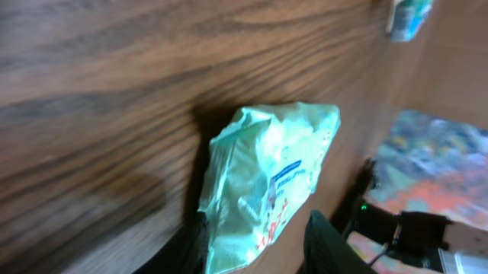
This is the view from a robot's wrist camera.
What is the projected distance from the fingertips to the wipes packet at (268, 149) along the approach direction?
0.018 meters
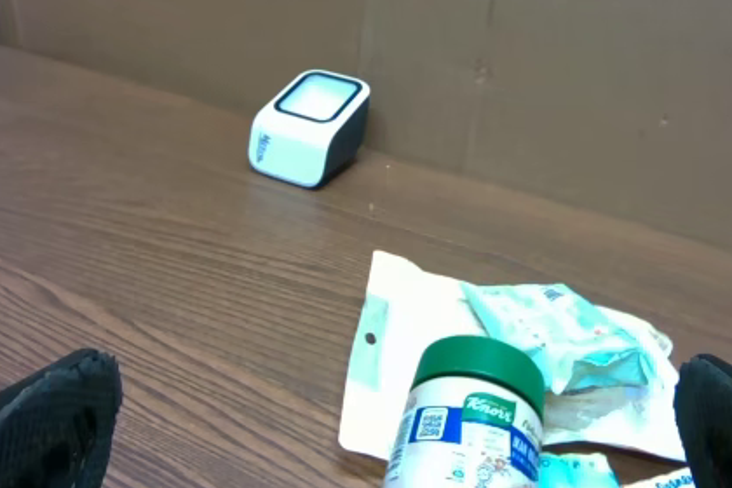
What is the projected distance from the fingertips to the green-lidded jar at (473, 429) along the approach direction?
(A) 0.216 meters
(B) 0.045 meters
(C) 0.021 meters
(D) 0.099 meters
D
